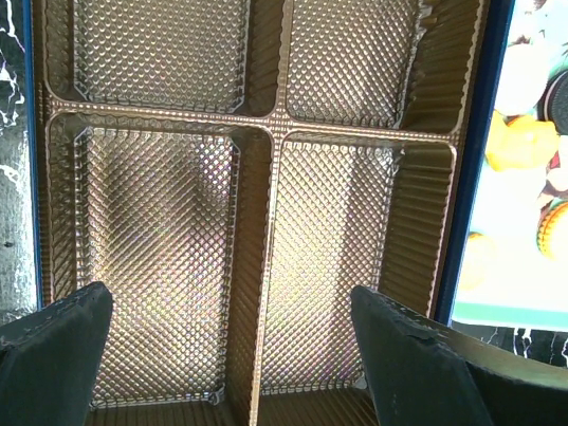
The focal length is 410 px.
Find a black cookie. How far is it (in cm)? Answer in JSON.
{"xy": [560, 97], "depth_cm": 27.5}
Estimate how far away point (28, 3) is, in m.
0.144
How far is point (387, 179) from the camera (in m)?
0.259
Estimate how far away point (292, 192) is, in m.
0.246
